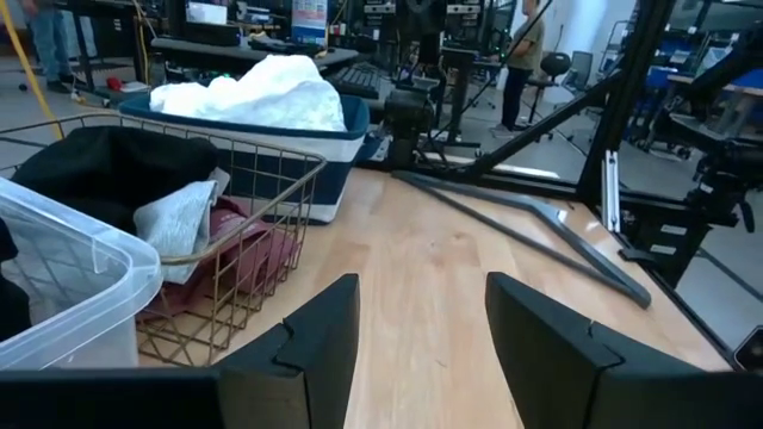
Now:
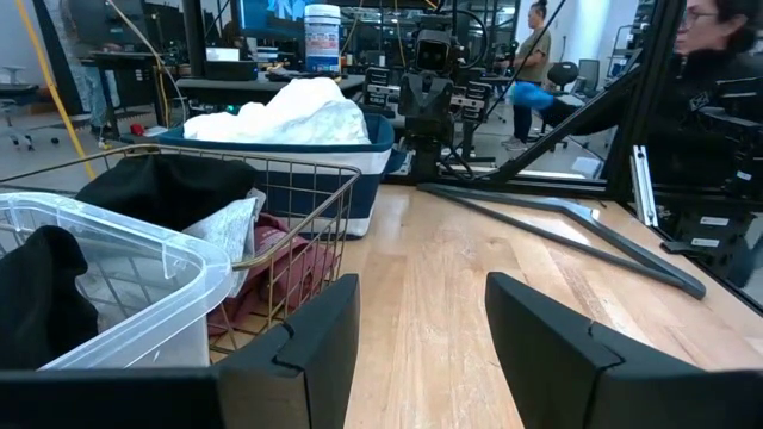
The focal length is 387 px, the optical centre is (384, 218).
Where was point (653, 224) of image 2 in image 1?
[616, 230]
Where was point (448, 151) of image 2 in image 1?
[426, 140]
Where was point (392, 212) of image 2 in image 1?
[364, 199]
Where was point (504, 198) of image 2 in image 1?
[476, 192]
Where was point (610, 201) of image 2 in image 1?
[579, 203]
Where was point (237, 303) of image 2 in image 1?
[191, 285]
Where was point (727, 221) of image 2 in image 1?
[686, 230]
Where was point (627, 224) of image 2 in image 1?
[590, 228]
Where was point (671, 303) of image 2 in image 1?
[618, 310]
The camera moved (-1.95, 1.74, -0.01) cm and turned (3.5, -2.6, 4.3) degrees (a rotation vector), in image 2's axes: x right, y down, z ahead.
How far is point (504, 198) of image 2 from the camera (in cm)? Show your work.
In image 1: (476, 192)
Lens distortion: small
Corrected for the turn = (476, 192) rotated by (-3.5, 2.6, -4.3) degrees = (493, 208)
Disparity in x = 493 - 504 = -11 px
Pixels from centre = 493 - 384 = 109 px
Depth = (focal length * move right - pixels from centre * move ahead) / disparity = (387 * (-1.95) - 109 * (-0.01)) / (-11) = (-754.65 - (-1.09)) / (-11) = -753.56 / (-11) = 68.5 cm
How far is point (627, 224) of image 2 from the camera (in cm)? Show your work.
In image 1: (590, 228)
Lens distortion: small
Corrected for the turn = (590, 228) rotated by (-3.5, 2.6, -4.3) degrees = (615, 236)
Disparity in x = 615 - 627 = -12 px
Pixels from centre = 615 - 384 = 231 px
Depth = (focal length * move right - pixels from centre * move ahead) / disparity = (387 * (-1.95) - 231 * (-0.01)) / (-12) = (-754.65 - (-2.31)) / (-12) = -752.34 / (-12) = 62.7 cm
